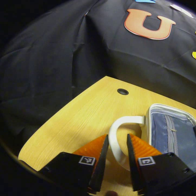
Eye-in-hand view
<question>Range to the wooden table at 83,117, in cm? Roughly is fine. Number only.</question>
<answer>19</answer>
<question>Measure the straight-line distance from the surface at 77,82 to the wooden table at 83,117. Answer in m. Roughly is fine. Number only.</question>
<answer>0.44</answer>
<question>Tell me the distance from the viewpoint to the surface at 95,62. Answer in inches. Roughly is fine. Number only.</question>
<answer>19</answer>
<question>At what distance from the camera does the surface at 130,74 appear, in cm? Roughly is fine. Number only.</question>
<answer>43</answer>
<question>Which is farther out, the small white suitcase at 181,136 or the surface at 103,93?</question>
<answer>surface at 103,93</answer>
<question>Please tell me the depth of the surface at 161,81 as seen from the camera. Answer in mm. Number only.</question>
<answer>371</answer>
